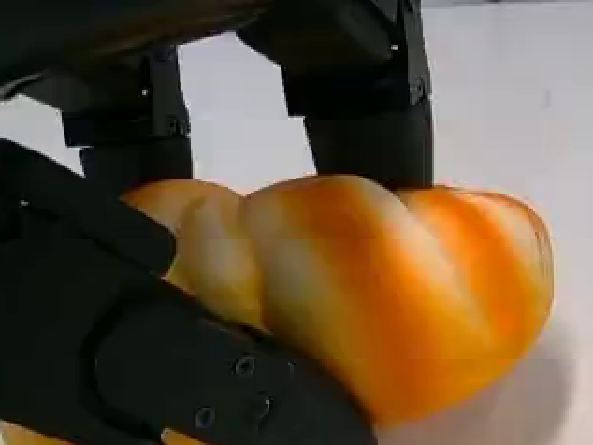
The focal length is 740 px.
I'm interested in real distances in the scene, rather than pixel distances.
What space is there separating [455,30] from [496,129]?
148 mm

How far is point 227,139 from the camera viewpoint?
355mm

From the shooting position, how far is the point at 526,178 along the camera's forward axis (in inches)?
9.95

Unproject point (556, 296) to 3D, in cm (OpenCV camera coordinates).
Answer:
(6.8, 1.9, 19.4)

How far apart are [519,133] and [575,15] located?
0.488 ft

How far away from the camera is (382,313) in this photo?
0.395 ft

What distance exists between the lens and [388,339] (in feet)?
0.40

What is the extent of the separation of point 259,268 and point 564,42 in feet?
0.96

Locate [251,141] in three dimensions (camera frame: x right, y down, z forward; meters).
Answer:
(-0.021, -0.038, 0.345)

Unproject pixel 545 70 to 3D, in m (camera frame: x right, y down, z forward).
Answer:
(0.115, -0.071, 0.335)

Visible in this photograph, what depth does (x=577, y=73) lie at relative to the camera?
0.32 meters

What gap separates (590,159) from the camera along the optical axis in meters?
0.25

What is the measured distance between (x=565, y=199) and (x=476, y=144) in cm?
5.8

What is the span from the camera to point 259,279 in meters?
0.12

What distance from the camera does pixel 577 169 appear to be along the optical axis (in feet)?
0.82

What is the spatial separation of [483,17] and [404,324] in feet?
1.15

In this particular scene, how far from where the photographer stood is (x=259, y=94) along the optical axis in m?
0.41
